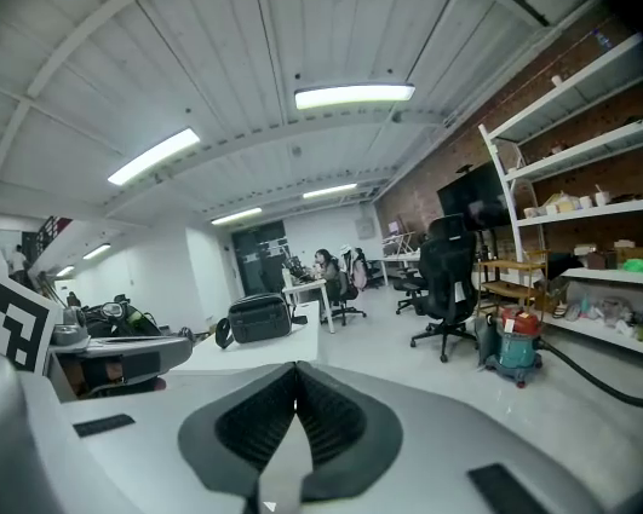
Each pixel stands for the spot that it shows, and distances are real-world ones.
Input: Compute the norm of the vector from point (197, 333) to point (447, 317). Answer in a sentence.
Output: Taking depth into account, point (197, 333) and point (447, 317) are 13.5 ft apart.
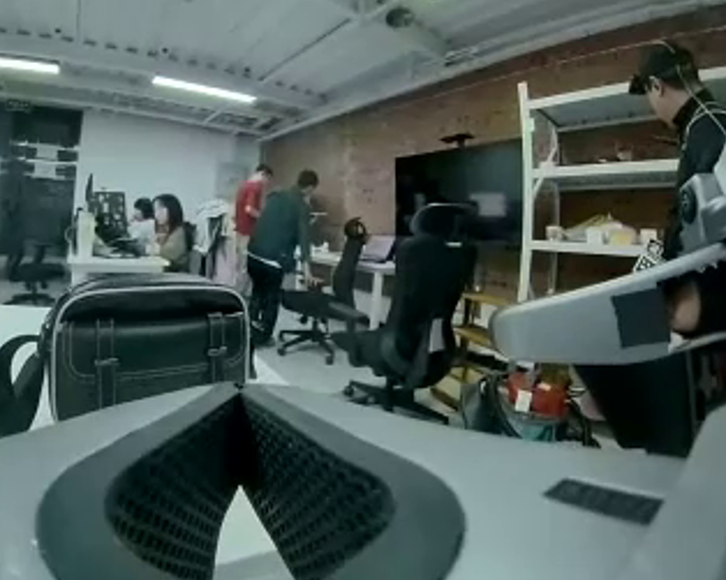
Input: Compute the norm of the vector from point (262, 155) to point (290, 368). Answer in a sentence.
Output: Taking depth into account, point (262, 155) and point (290, 368) are 12.4 ft apart.
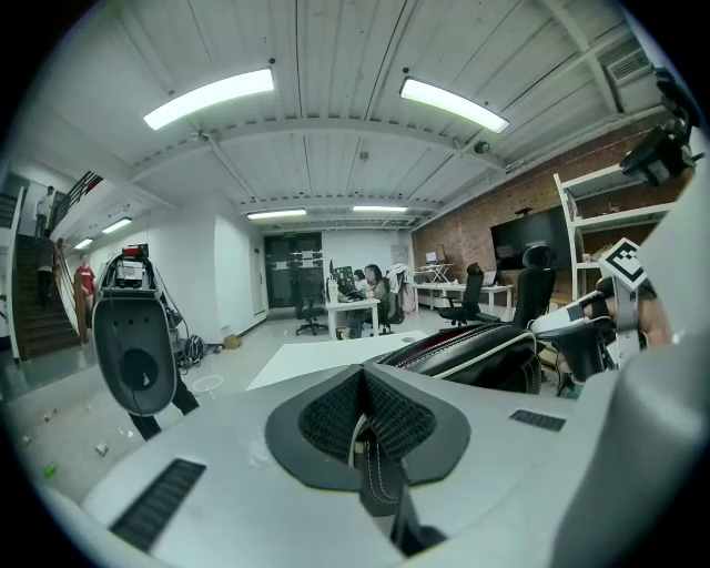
Input: Compute the norm of the vector from point (216, 251) to point (449, 217). Answer in a sentence.
Output: Taking depth into account, point (216, 251) and point (449, 217) are 16.2 ft apart.
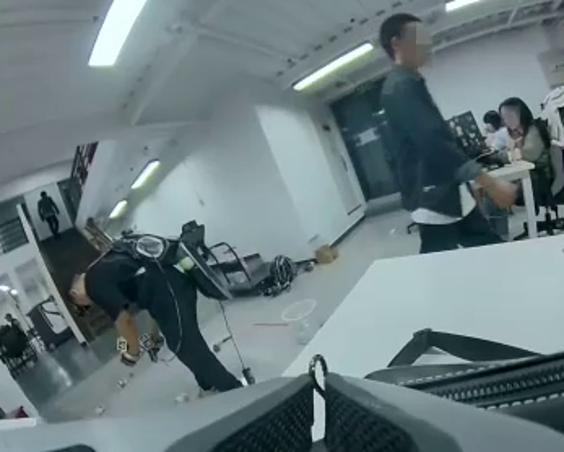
Input: Compute the norm of the vector from point (322, 59) to point (345, 254). Answer in a sentence.
Output: Taking depth into account, point (322, 59) and point (345, 254) are 9.1 ft apart.
